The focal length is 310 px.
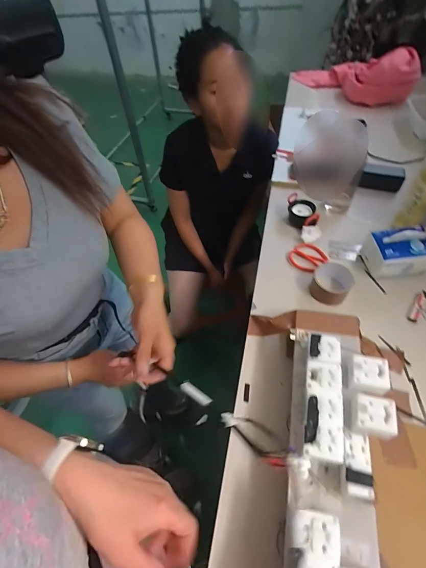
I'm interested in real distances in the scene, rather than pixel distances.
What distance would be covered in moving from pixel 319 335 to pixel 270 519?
279 mm

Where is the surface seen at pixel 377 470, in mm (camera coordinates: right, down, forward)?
(254, 288, 472)

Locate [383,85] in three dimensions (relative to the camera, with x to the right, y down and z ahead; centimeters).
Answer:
(65.9, -76.9, 118.1)

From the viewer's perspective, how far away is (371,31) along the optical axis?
167.5 centimetres

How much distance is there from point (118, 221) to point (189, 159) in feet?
1.969

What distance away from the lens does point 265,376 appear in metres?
0.588

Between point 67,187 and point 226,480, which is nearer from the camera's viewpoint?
point 67,187

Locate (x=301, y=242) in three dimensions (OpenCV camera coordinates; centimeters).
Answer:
(22.7, -10.5, 78.1)

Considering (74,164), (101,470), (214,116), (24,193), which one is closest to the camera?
(101,470)

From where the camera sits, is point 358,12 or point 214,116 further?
point 358,12

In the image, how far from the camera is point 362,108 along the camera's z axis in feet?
4.089

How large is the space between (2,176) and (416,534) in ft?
2.364

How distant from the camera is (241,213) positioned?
4.053 feet

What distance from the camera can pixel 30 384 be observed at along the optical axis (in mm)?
547

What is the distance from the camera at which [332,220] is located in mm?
859

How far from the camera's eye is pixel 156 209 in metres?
2.419

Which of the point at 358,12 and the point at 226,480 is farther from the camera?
the point at 358,12

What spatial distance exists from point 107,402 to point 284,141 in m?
1.077

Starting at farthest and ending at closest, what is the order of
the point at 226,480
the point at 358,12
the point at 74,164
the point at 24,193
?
1. the point at 358,12
2. the point at 226,480
3. the point at 74,164
4. the point at 24,193

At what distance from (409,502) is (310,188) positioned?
0.809 m

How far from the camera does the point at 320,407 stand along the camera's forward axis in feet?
1.448

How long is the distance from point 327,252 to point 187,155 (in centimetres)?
59.2

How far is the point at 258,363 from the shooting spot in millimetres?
604
